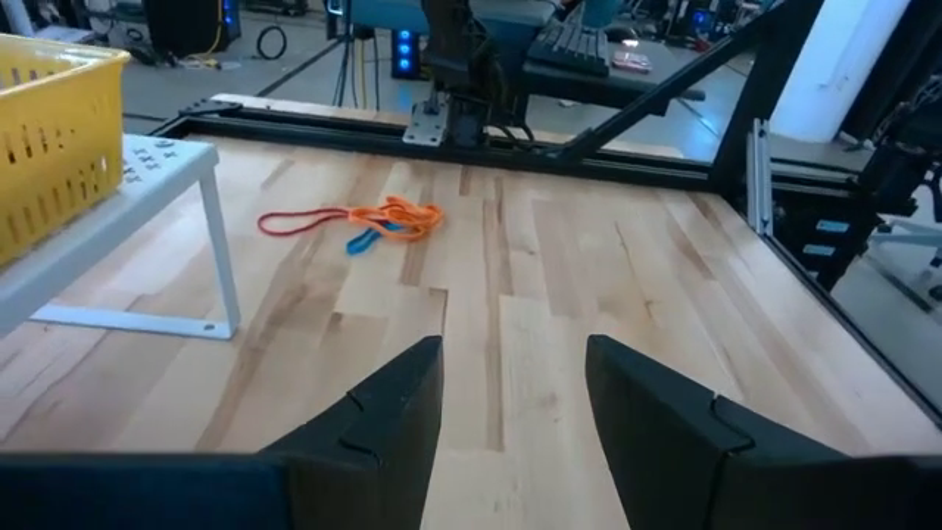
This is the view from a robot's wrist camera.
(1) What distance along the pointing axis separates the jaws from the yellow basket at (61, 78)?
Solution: ~0.08 m
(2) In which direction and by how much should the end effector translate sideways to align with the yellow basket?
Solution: left: 0.16 m
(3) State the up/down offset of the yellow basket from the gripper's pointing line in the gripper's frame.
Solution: up: 0.06 m
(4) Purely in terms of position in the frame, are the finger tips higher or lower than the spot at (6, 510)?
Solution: higher
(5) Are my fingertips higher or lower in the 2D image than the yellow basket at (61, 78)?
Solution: lower
